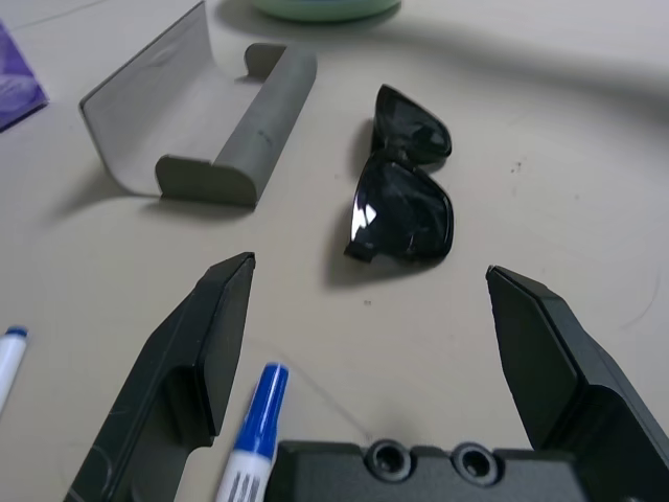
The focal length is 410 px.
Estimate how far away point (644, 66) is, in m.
0.330
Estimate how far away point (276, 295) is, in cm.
18.6
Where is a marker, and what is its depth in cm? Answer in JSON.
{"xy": [249, 462], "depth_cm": 13.0}
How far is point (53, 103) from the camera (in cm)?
30.8
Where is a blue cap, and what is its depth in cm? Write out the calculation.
Position in the image: (256, 438)
Edges: (253, 452), (279, 364)
Size in pixels = √((279 − 253)² + (452 − 364)²) = 92 px
Physical size ≈ 3.2 cm
Depth = focal length × physical size ÷ size in pixels = 410 × 3.2 ÷ 92 = 14.3 cm
